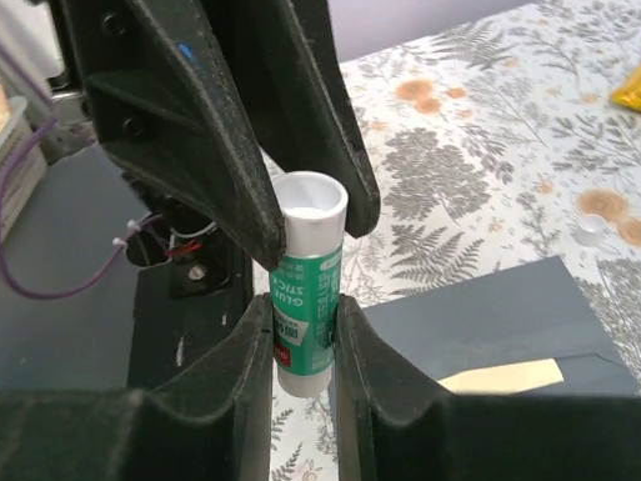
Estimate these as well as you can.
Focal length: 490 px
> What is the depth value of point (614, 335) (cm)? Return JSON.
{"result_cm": 37.2}
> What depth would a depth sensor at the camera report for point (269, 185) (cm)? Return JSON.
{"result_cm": 10.8}
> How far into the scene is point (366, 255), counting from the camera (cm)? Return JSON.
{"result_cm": 48.2}
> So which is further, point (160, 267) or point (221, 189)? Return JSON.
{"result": "point (160, 267)"}
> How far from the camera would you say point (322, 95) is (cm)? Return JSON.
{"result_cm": 11.8}
